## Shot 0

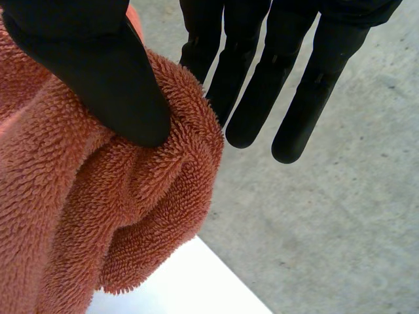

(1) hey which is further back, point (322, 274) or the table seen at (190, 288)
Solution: That's point (322, 274).
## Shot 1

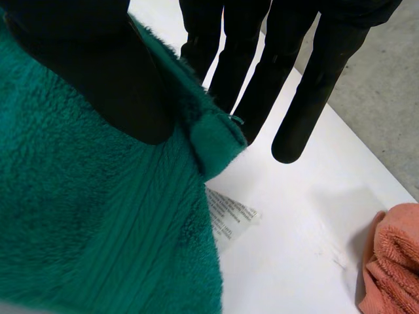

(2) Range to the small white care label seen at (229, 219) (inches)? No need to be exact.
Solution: The depth is 9 in.
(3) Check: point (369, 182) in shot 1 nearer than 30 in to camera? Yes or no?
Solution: Yes
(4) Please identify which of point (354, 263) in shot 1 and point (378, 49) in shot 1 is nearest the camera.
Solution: Point (354, 263) in shot 1, by the look of it.
